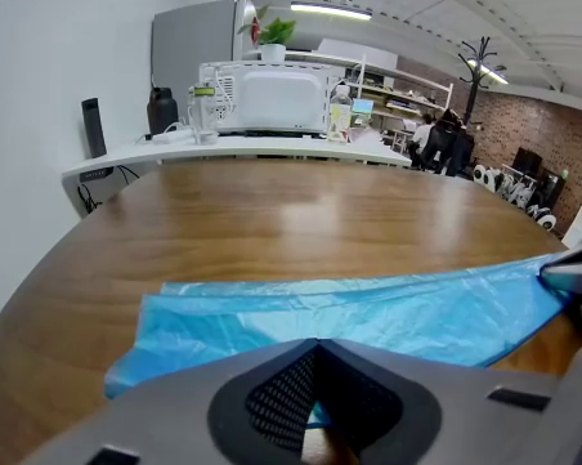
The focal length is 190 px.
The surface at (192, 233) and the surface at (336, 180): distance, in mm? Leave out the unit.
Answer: 273
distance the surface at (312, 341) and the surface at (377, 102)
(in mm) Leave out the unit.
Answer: 3917
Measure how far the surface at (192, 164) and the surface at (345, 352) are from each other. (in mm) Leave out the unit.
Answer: 495
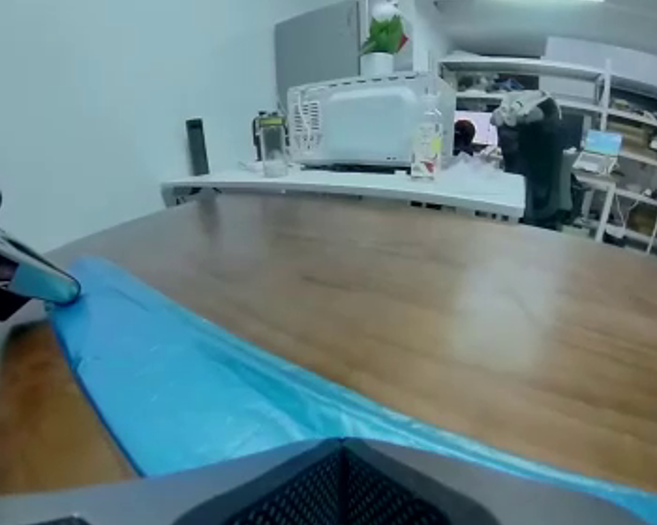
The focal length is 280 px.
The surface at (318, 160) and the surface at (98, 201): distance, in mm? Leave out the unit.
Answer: 794
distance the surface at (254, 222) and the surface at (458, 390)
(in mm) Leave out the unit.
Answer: 393
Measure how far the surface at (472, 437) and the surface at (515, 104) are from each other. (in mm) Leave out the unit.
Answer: 1846
